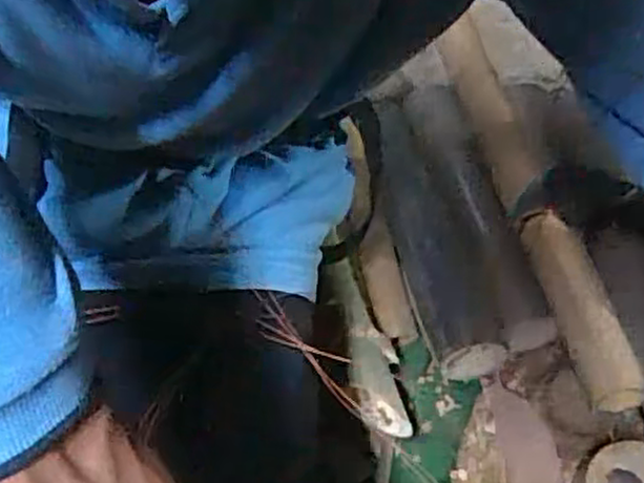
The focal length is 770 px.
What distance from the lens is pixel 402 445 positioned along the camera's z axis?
716mm

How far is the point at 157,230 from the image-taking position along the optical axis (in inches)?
19.83

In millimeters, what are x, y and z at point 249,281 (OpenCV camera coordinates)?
(-51, 28, 534)

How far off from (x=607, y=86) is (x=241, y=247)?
0.968 feet

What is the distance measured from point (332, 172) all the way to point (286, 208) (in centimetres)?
5.2

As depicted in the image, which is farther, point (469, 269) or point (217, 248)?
point (469, 269)

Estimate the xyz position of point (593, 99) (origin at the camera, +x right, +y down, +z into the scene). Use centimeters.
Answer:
(10.8, -5.7, 30.9)

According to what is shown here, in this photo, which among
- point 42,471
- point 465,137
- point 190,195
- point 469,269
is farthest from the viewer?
point 465,137

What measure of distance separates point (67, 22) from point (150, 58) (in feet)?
0.13

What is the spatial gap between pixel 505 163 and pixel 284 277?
35.2 cm

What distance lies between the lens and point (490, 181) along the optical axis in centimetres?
80.2

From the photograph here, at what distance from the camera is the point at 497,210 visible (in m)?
0.78

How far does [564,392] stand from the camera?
71.8 centimetres

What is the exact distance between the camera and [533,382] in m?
0.75

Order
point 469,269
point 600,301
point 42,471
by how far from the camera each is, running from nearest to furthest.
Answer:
point 42,471, point 600,301, point 469,269

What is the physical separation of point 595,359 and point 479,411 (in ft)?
0.41

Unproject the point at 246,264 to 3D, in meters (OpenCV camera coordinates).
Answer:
(-0.053, 0.016, 0.535)

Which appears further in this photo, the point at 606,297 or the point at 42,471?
the point at 606,297

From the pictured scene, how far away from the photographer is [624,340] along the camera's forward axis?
25.98 inches

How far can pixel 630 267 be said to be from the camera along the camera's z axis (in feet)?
2.35

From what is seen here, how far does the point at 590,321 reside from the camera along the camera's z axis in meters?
0.68

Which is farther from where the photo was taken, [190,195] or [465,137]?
[465,137]

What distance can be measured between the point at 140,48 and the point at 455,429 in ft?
1.79
